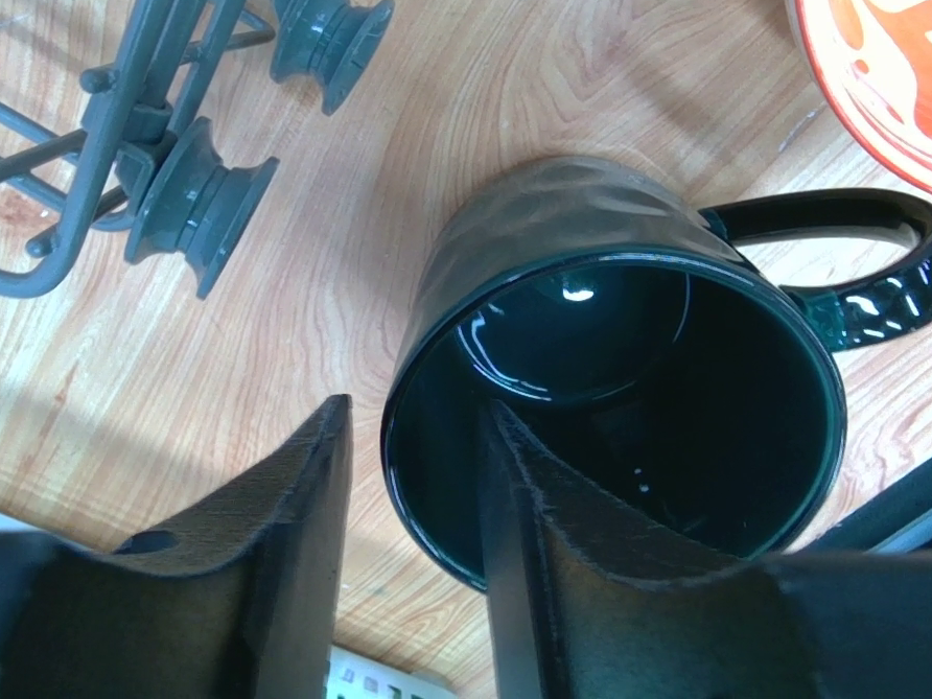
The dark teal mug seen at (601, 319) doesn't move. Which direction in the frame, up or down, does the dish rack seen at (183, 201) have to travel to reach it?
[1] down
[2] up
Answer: 1
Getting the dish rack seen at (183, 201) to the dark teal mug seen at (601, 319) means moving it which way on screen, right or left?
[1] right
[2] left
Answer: 1
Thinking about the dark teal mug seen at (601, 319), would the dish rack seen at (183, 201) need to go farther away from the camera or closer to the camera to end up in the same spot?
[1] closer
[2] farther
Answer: 2
